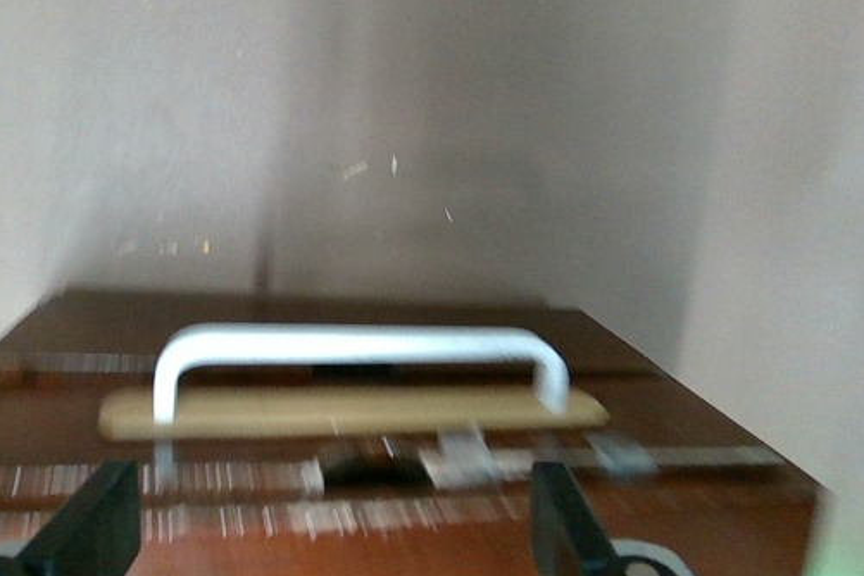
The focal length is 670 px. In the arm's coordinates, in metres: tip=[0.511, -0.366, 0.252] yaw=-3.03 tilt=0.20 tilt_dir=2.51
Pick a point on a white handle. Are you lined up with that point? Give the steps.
White handle: pixel (244, 344)
Going straight down, the gripper lands at: (313, 334)
Gap right in the picture ≈ -0.026 m
Gap up in the picture ≈ -0.002 m
Picture right, in the arm's axes = (cos(yaw), sin(yaw)) = (cos(-3.03), sin(-3.03)) = (-0.994, -0.111)
Picture up, in the arm's axes = (-sin(yaw), cos(yaw)) = (0.111, -0.994)
Move = gap right × picture right + gap up × picture up = -0.026 × (-0.994, -0.111) + (-0.002) × (0.111, -0.994) = (0.026, 0.005) m
Goal = tip + move = (0.511, -0.366) + (0.026, 0.005) = (0.537, -0.361) m
Length of the move = √(0.026² + 0.005²) = 0.026 m
Lined up (within 0.02 m)? 0.026 ≥ 0.02, so no
